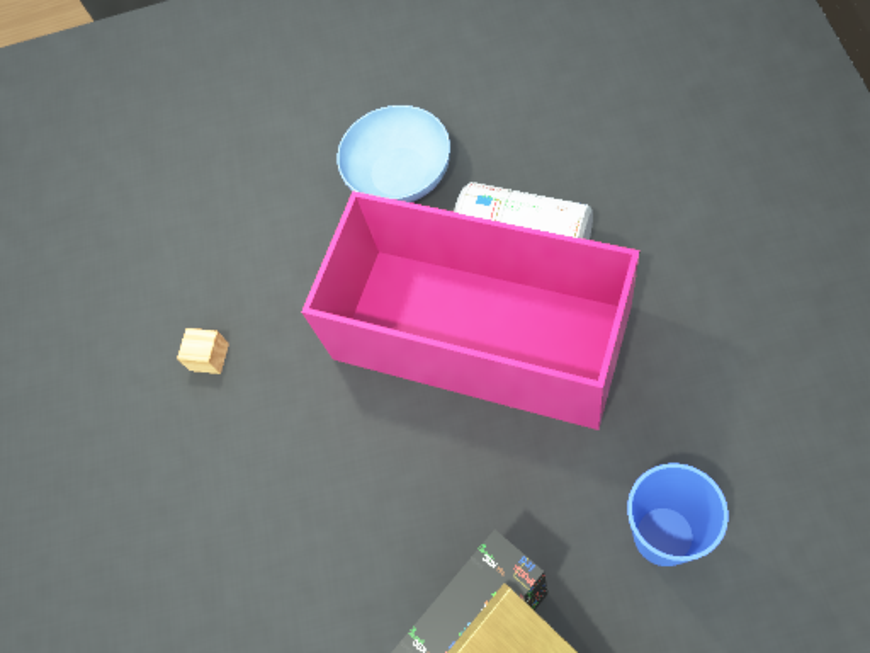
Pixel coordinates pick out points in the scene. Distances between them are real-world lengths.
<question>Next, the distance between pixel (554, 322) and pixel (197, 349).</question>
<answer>33.7 centimeters</answer>
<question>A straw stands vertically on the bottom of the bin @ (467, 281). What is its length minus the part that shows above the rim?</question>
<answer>10.0 centimeters</answer>
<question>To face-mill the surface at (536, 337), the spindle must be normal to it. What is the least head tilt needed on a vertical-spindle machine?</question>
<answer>0°</answer>
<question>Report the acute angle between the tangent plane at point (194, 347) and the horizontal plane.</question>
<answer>0°</answer>
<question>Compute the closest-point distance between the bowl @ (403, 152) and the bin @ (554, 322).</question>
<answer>3.5 centimeters</answer>
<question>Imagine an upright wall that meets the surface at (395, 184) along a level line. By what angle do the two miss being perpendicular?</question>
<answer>0°</answer>
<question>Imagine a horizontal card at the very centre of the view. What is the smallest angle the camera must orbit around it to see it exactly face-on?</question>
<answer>26°</answer>
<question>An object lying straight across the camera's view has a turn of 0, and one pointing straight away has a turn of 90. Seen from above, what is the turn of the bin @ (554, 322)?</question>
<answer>19°</answer>
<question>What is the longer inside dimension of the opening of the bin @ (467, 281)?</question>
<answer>24.7 centimeters</answer>
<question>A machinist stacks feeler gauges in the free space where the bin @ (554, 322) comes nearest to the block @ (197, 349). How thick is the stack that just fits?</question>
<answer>10.8 centimeters</answer>
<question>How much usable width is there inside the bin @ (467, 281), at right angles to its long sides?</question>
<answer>11.4 centimeters</answer>
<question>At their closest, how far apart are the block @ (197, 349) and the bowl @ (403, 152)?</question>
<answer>19.2 centimeters</answer>
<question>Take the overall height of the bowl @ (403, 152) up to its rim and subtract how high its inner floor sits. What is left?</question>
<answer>3.5 centimeters</answer>
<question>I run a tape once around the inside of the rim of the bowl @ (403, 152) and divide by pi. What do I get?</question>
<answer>11.3 centimeters</answer>
